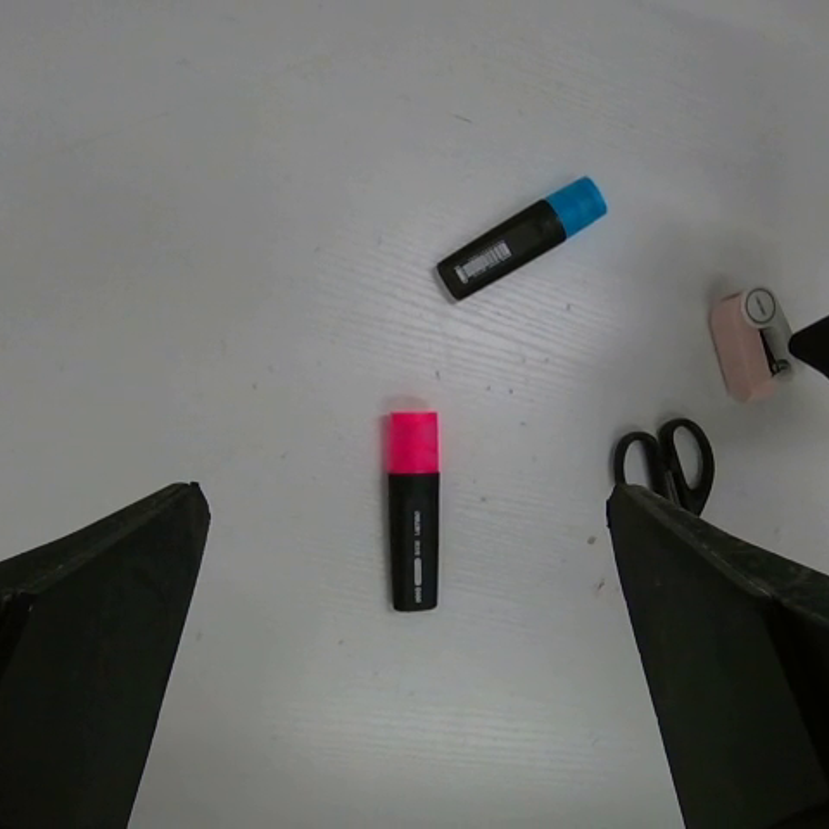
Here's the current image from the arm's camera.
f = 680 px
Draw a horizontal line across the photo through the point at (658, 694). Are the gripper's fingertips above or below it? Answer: above
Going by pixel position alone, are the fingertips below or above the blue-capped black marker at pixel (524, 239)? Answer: below
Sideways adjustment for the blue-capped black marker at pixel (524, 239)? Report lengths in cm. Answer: right 5.7 cm
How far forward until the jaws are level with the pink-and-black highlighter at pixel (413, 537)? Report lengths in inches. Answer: about 3.7 in
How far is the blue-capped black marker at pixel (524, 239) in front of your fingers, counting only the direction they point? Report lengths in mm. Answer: about 231 mm
